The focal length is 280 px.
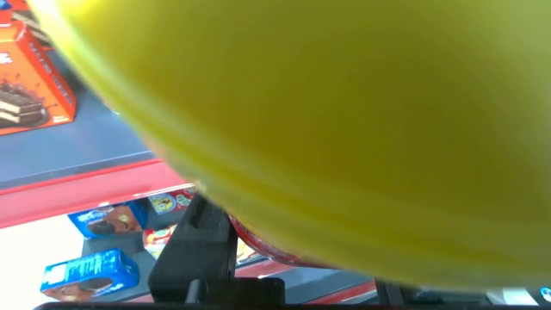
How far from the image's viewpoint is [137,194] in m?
0.306

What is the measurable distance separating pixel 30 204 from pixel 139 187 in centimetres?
10.2

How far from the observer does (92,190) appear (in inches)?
11.54

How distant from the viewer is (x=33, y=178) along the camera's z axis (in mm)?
277

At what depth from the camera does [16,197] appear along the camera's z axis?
27.5 centimetres

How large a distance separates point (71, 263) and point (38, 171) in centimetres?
34.4

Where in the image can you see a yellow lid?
[345, 120]

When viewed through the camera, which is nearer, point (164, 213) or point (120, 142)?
point (120, 142)

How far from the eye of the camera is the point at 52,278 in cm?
51.1

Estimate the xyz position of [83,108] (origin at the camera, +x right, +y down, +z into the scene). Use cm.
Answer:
(-23.0, -6.1, 33.6)

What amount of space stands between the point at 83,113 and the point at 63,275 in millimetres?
364

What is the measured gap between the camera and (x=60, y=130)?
31.4cm

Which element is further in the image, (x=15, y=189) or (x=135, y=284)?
(x=135, y=284)

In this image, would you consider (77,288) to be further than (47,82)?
Yes

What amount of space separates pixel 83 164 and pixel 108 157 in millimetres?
24

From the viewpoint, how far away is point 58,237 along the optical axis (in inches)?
24.52

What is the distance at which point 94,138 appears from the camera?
308 millimetres

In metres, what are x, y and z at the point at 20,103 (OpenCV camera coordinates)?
(-0.270, -0.058, 0.295)
